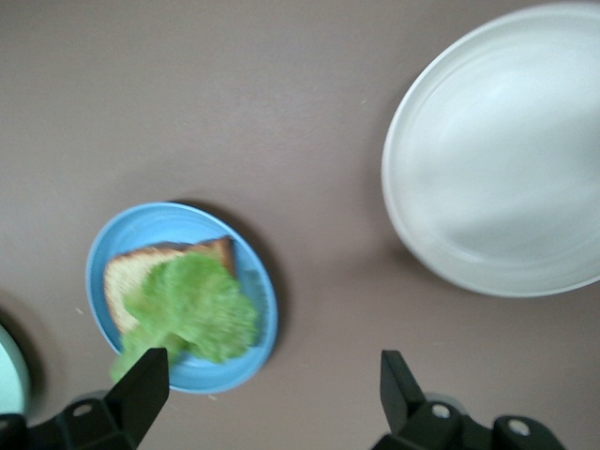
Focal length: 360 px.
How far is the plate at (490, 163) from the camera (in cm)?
25.6
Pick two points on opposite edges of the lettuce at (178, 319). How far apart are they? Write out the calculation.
Actual span ~ 8.9 cm
Edge pixels: (168, 261), (185, 351)
Span in pixels = sqrt((185 - 168)**2 + (351 - 261)**2) = 92 px
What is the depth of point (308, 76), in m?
0.290
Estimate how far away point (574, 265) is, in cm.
26.5
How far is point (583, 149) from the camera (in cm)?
25.5
